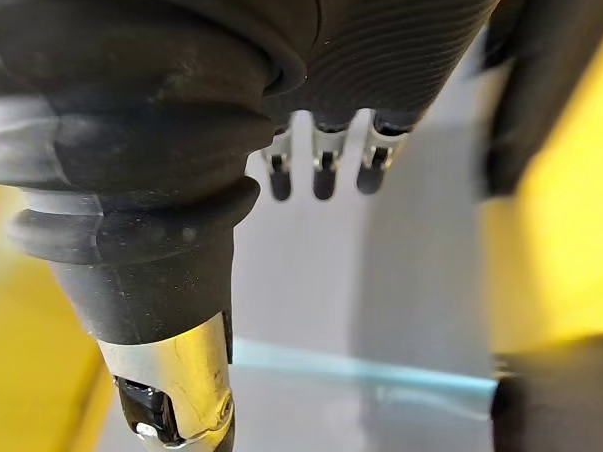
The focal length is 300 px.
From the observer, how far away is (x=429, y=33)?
0.07 metres

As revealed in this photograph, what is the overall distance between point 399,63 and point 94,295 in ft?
0.28

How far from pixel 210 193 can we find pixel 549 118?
0.845 ft

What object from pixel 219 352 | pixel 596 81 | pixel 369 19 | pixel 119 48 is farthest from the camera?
pixel 596 81

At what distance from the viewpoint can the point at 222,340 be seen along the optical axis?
0.274ft

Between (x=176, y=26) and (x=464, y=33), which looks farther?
(x=464, y=33)

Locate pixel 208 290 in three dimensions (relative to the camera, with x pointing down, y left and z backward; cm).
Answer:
(1.5, 2.2, -7.1)

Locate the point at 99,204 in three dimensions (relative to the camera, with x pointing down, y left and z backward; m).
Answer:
(-0.004, 0.035, -0.051)

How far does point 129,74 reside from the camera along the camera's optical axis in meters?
0.04

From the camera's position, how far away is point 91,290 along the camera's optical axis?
0.200ft

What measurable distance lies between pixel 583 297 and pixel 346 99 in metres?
0.21

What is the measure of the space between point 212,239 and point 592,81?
0.26 meters

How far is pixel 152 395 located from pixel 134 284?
0.132ft

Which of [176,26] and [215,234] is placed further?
[215,234]

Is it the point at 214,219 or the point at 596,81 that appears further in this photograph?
the point at 596,81

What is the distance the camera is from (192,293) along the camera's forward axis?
6.8 cm

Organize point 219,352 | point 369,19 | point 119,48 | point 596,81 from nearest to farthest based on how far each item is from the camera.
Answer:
point 119,48 < point 369,19 < point 219,352 < point 596,81

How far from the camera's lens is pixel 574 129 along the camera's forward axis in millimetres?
206

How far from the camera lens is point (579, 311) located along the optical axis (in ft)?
0.62

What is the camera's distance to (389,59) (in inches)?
2.75

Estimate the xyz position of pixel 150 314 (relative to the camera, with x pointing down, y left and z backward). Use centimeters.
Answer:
(2.0, 3.4, -6.7)

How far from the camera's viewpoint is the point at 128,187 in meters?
0.05

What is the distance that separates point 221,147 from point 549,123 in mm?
257
